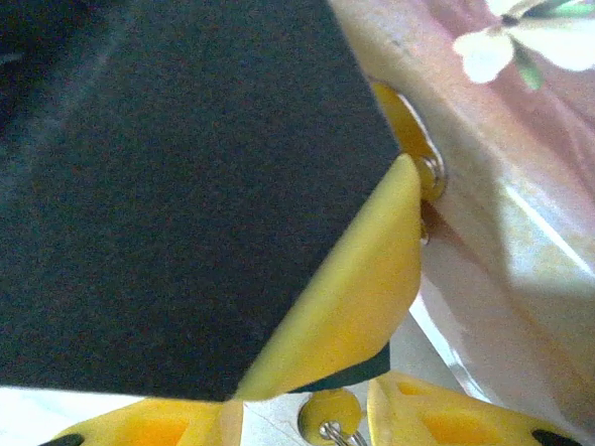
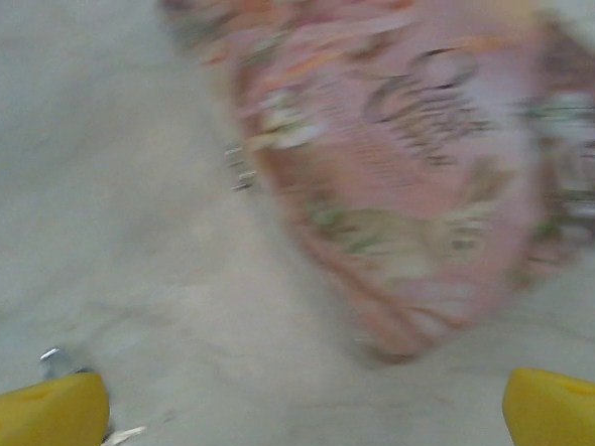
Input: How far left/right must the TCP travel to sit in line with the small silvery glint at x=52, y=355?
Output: Best guess: 15.9 cm left.
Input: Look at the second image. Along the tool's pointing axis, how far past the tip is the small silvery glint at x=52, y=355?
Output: About 12.6 cm along the axis.
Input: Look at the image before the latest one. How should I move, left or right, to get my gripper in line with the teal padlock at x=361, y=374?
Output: Confirmed: right.
